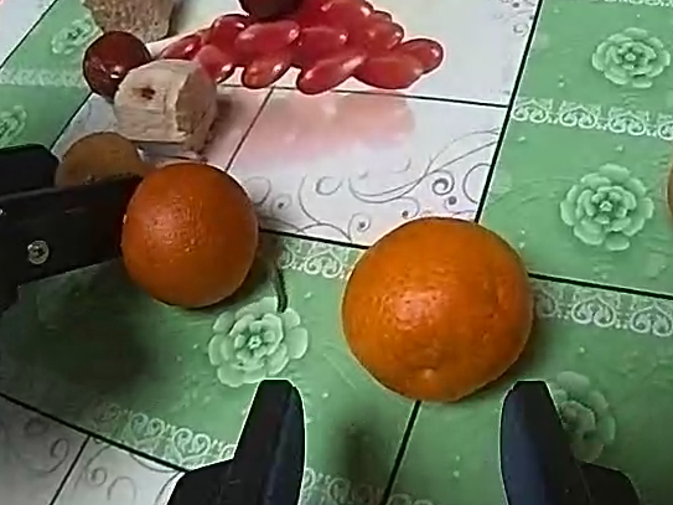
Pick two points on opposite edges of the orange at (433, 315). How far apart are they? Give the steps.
True size ≈ 3.3 cm
Opposite edges: (372, 377), (506, 243)
Size in pixels = √((506 - 372)² + (377 - 243)²) = 190 px
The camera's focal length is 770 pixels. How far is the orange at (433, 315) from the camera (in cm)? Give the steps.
Depth = focal length · true size / size in pixels = 770 · 3.3 / 190 = 13.4 cm
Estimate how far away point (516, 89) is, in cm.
19.2
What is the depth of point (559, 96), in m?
0.188
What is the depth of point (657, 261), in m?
0.154
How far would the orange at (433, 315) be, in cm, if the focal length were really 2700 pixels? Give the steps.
Depth = focal length · true size / size in pixels = 2700 · 3.3 / 190 = 46.9 cm
